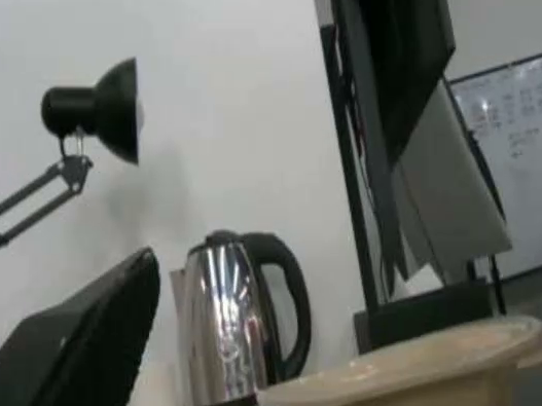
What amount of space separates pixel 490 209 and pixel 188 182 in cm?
128.4

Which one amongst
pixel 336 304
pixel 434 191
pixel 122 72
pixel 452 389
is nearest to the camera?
pixel 452 389

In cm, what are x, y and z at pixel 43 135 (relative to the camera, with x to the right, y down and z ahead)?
(-41.3, -9.3, 96.5)

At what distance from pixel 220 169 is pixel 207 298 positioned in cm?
22.8

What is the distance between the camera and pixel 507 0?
10.319ft

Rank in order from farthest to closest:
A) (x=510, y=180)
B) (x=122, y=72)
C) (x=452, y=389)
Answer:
(x=510, y=180), (x=122, y=72), (x=452, y=389)

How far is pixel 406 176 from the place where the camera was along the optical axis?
6.575 ft

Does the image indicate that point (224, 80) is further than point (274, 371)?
Yes

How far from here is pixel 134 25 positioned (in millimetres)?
980

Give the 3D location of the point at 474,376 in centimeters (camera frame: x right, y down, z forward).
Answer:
(10.4, 6.7, 24.9)

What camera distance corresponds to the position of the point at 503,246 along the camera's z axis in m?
1.816

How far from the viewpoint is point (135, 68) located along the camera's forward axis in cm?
75.2

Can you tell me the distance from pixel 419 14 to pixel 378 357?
64.2cm

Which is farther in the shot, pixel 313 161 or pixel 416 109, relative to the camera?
pixel 416 109

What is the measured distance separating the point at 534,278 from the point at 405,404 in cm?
321.0

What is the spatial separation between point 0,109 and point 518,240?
2586mm

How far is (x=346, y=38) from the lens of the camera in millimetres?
1095

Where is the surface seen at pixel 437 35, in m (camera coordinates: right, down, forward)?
(0.300, -0.226, 0.879)

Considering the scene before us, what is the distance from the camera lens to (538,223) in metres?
2.696

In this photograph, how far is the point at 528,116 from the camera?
272.4 cm

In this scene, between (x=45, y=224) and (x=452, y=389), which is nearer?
(x=452, y=389)

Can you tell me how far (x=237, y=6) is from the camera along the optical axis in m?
0.968

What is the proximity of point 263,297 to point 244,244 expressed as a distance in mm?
71
